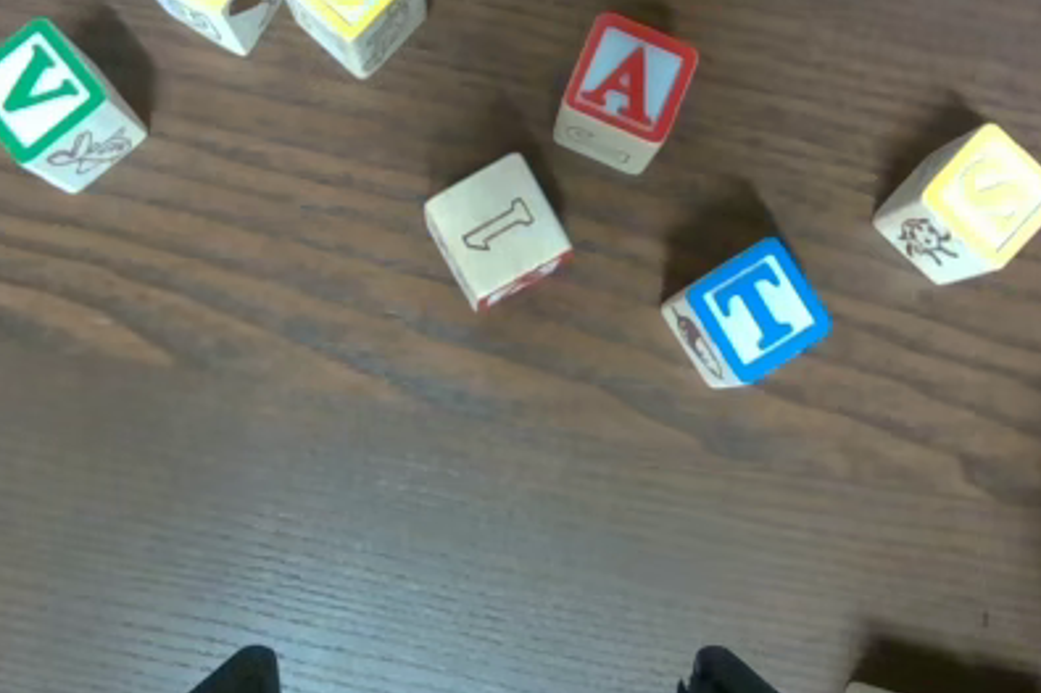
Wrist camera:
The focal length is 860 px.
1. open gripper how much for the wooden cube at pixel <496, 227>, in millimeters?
Around 31 mm
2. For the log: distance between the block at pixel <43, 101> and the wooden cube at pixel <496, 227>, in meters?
Around 0.125 m
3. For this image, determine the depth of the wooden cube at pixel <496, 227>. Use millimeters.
Around 226 mm
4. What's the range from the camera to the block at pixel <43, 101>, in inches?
Around 8.9 in
